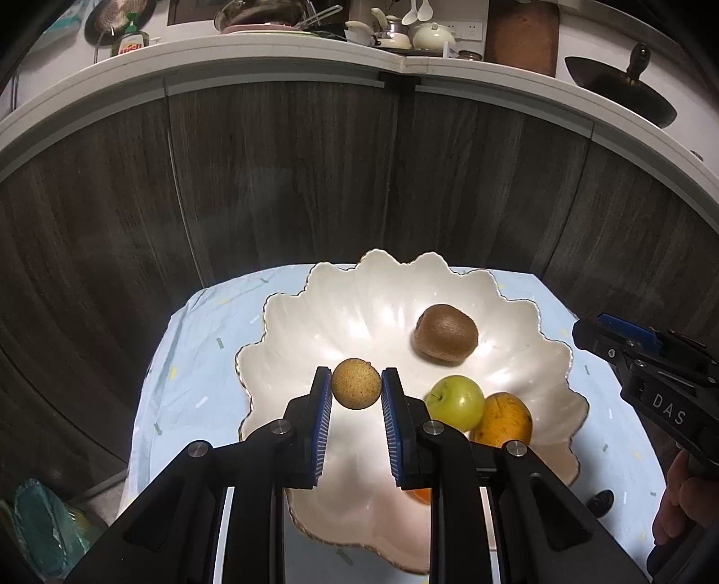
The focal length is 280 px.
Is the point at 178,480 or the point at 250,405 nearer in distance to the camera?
the point at 178,480

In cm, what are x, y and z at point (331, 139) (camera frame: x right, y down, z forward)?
(-4.2, -28.9, 41.8)

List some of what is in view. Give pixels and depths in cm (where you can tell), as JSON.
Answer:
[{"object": "dark small fruit", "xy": [602, 499]}, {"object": "white scalloped bowl", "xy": [360, 306], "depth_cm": 28.1}, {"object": "brown kiwi", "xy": [446, 333], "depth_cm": 23.6}, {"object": "yellow-orange mango", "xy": [503, 420], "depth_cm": 17.9}, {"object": "green apple", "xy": [456, 402], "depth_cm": 18.6}, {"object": "small round tan fruit", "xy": [356, 383], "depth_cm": 10.6}]

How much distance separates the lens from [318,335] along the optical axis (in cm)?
25.4

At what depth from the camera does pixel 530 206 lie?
38.0cm

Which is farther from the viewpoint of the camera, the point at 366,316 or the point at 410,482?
the point at 366,316

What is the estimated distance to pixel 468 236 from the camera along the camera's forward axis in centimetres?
50.2

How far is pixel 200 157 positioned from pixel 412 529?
0.452m

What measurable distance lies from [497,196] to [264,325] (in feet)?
1.437

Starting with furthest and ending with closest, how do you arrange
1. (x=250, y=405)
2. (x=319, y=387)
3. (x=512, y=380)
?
(x=512, y=380)
(x=250, y=405)
(x=319, y=387)

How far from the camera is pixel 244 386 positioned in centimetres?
16.9

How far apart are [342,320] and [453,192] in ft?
1.230

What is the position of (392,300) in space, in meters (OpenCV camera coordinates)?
(0.039, -0.005, 0.291)

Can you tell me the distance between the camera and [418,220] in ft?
1.893

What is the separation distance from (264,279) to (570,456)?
38.2 centimetres

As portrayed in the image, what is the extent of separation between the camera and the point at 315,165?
429mm

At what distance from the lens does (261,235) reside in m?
0.433

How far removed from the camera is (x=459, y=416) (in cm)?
18.3
